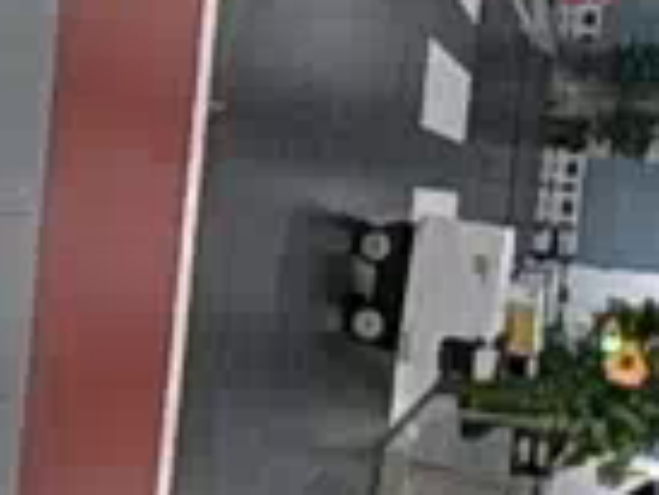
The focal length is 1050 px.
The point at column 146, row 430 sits 2.93 m from the camera.
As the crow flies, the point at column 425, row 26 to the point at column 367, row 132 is 1.40 m.
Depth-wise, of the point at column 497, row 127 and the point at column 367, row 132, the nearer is the point at column 367, row 132.
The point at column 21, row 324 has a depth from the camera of 2.17 m.
